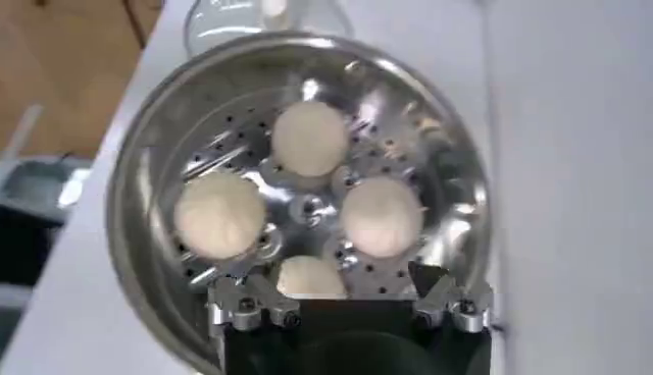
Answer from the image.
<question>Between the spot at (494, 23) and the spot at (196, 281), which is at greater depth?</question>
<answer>the spot at (494, 23)</answer>
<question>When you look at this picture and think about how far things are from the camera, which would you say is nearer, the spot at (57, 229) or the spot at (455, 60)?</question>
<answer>the spot at (455, 60)</answer>
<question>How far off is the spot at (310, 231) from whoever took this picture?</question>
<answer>approx. 326 millimeters</answer>
